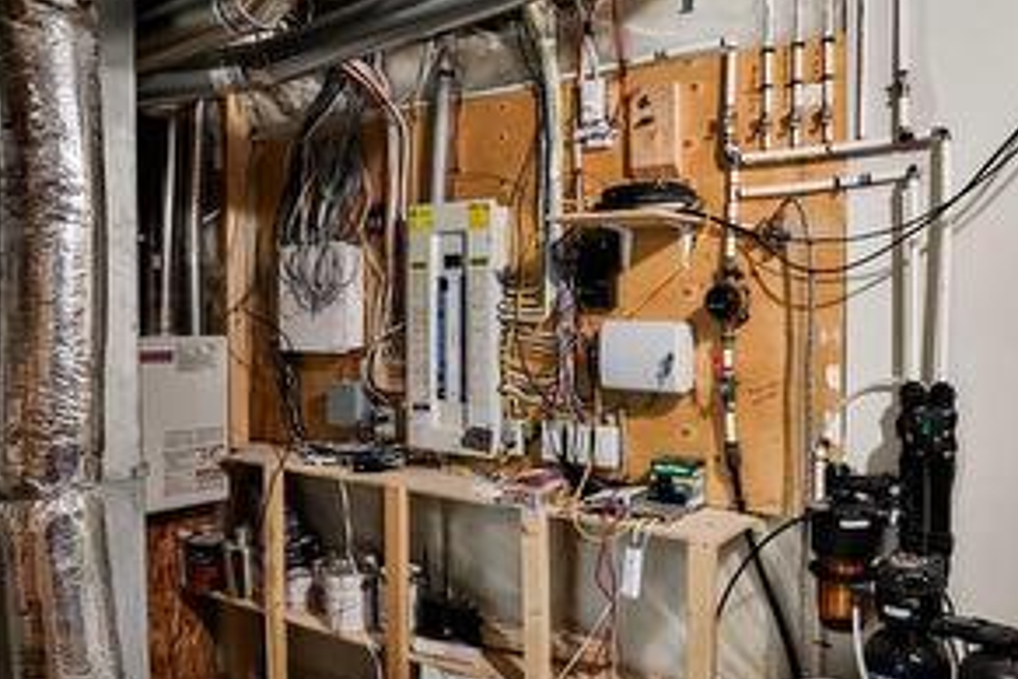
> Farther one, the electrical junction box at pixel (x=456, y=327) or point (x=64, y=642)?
electrical junction box at pixel (x=456, y=327)
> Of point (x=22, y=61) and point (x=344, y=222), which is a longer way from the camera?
point (x=344, y=222)
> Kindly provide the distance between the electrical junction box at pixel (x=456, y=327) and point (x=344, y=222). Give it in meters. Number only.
0.62
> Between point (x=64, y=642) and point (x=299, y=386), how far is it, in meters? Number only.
1.62
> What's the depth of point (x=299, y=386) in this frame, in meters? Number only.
3.33
